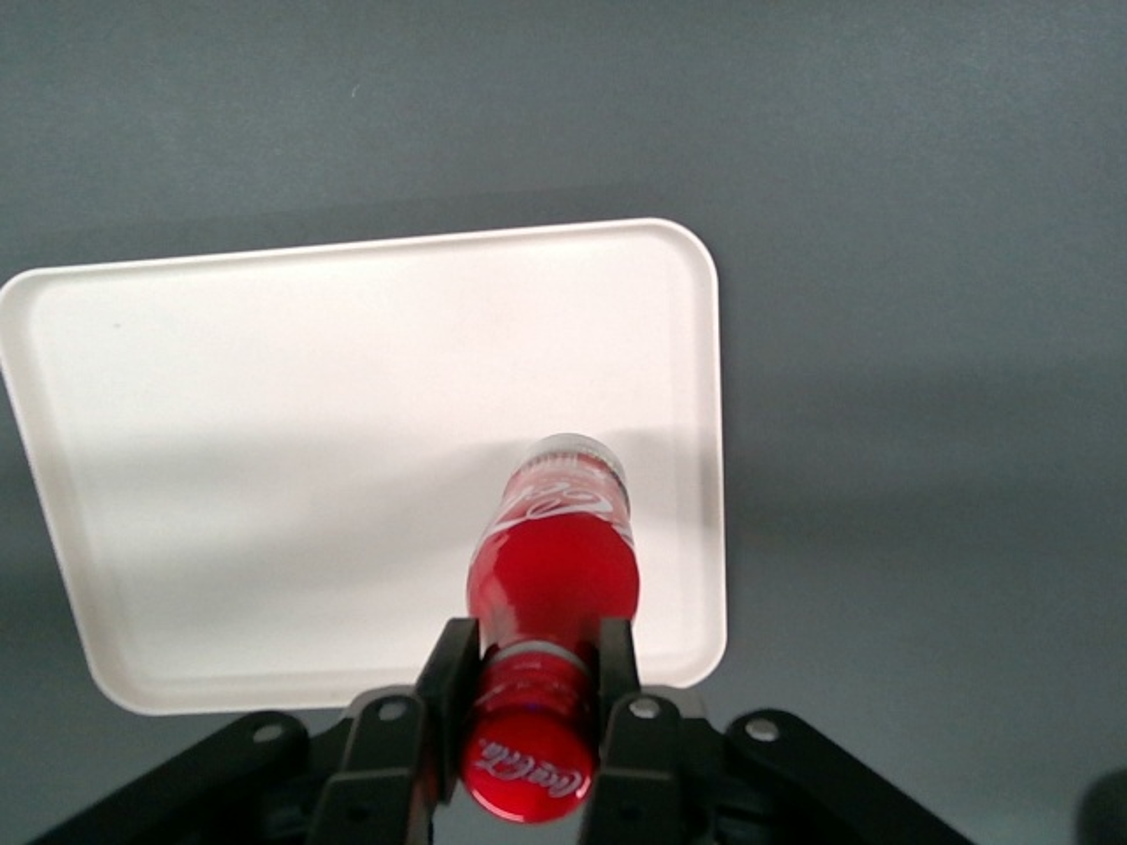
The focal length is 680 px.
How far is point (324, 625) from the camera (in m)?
0.41
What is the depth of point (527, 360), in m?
0.36
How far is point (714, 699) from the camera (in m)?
0.42
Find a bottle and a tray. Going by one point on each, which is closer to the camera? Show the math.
Bottle: at (553, 567), depth ≈ 18.0 cm
Tray: at (275, 439), depth ≈ 37.9 cm
Comparison: 18.0 < 37.9
Closer: bottle
